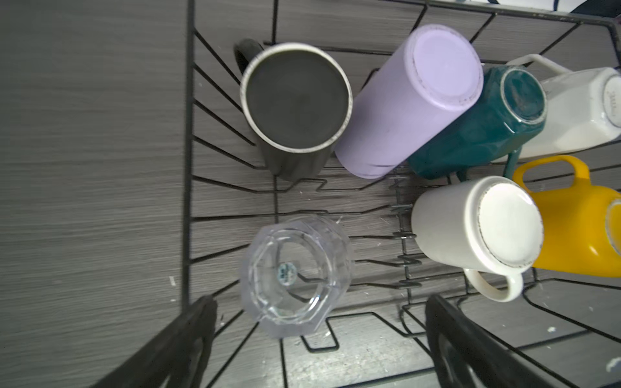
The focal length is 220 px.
Which way, right or left, is the wrong direction to pan the camera to centre the looped handle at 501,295?
a) right
b) left
Answer:
b
If this image loads line by line from the bottom up, which of the white mug at 477,224 or the looped handle appears on screen first?
a) the looped handle
b) the white mug
Answer:
a
If a strip of tape covers one side edge of the picture far enough to hide the lilac tumbler but not the black mug at 296,91, which edge is it on: right or left?
a) left
b) right
Answer:
b
To move the lilac tumbler toward the middle of the image, do I slide it left or right?
a) right
b) left
Answer:
b
After a quarter turn clockwise of the image, which of the black mug at 296,91 or the looped handle lies closer to the right edge?
a) the looped handle
b) the black mug
Answer:
b
Pulled directly away from the camera, would the lilac tumbler lead the way ahead of the looped handle?
a) no
b) yes
Answer:
a
